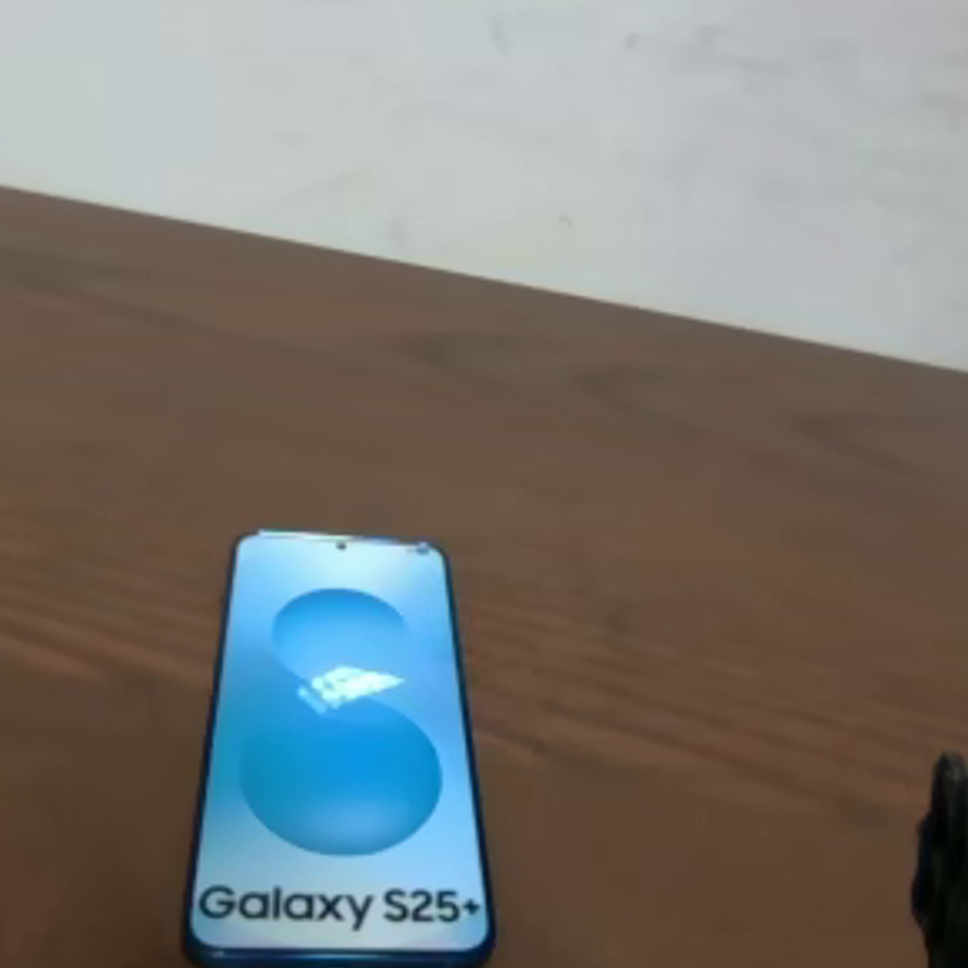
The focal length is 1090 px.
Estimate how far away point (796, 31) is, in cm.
53.8
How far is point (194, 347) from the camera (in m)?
0.505
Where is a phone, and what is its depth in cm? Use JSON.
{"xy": [340, 886], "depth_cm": 26.6}
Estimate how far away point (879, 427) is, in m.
0.542
